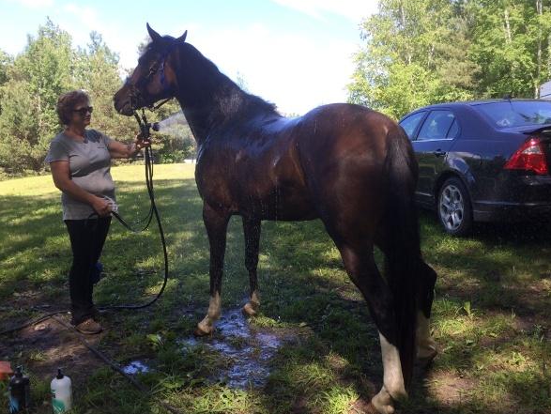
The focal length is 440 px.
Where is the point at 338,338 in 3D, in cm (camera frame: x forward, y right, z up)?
(353, 50, -105)

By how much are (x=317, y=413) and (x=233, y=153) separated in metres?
1.99

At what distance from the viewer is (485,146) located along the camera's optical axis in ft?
17.9

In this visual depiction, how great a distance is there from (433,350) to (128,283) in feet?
11.9

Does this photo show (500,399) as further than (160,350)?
No

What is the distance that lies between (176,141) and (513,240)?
24.4 m

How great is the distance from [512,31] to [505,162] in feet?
99.8

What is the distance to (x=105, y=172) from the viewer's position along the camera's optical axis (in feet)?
12.8

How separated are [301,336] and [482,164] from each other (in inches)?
130

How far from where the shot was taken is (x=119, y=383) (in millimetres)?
2974

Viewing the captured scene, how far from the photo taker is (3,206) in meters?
12.4

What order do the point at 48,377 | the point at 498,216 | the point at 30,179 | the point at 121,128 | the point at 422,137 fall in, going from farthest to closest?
the point at 121,128
the point at 30,179
the point at 422,137
the point at 498,216
the point at 48,377

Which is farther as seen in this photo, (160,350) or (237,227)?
(237,227)

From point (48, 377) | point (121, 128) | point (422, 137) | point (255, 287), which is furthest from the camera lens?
point (121, 128)

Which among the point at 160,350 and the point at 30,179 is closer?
the point at 160,350

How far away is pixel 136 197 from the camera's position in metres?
12.8

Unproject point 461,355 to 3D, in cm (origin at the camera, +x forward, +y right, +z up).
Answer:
(313, 131, -105)

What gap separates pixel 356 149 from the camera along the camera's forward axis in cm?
262

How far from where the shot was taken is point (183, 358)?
10.7ft

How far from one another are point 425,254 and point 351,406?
3.26 meters

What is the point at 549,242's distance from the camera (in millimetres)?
5602

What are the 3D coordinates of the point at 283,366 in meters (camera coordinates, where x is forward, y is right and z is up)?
(3.14, 0.05, -1.13)

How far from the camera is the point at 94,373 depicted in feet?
10.2
